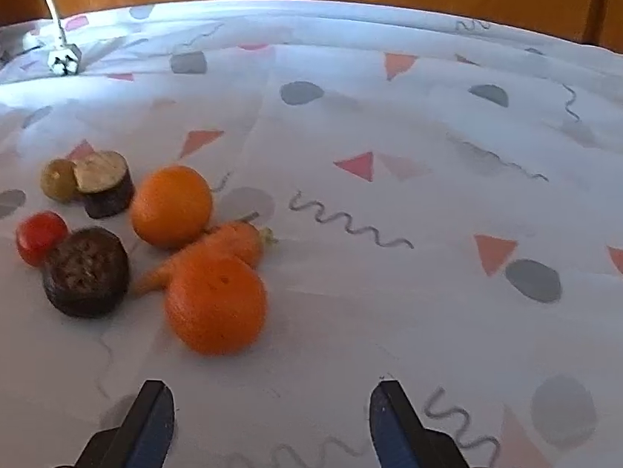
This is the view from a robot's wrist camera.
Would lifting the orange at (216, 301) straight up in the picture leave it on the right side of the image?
No.
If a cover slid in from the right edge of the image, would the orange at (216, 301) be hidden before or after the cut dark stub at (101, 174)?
Before.
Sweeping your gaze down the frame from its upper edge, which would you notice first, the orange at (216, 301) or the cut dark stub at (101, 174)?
The cut dark stub.
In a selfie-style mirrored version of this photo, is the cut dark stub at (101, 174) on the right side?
Yes.
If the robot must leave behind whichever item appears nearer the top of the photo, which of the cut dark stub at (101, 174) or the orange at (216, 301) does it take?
The orange.
